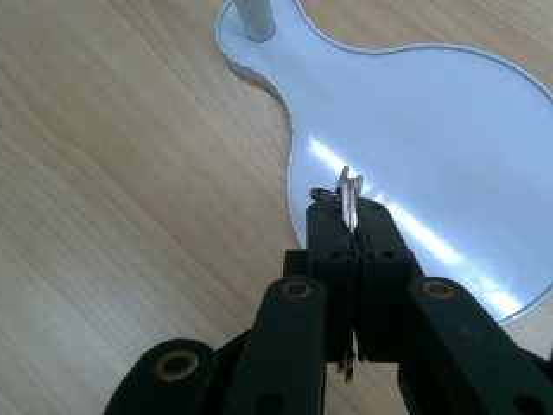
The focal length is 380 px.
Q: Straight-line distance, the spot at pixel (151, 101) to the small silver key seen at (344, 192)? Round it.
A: 20 cm.
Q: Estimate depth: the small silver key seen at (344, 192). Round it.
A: 10 cm.
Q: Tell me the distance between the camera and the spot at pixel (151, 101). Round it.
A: 26 cm.
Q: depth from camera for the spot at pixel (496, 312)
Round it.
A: 19 cm.
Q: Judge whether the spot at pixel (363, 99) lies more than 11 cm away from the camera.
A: Yep.
